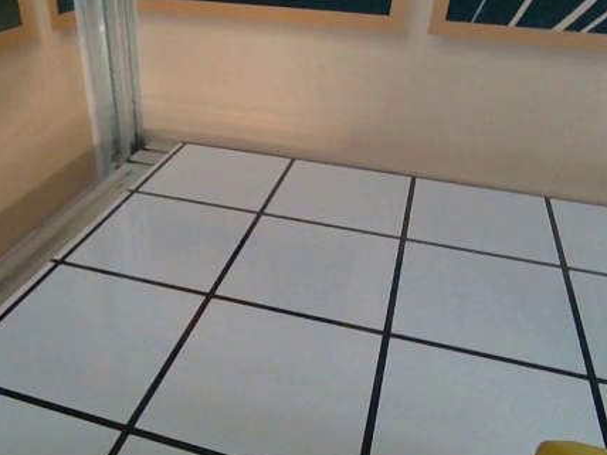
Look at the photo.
The vector from the spot at x=244, y=169 to the beige wall seen at x=387, y=91 has a length of 13.3 centimeters.
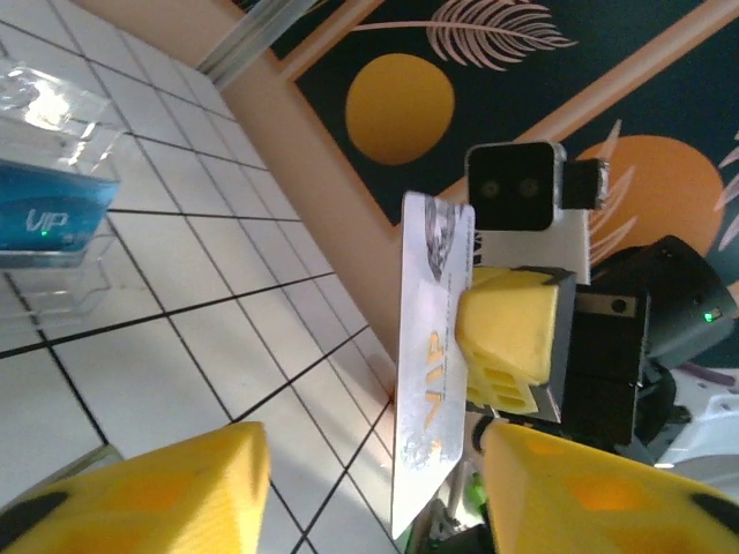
The vector from the spot at x=535, y=268 to the card seen at x=433, y=369 has a length of 8.7 centimeters.
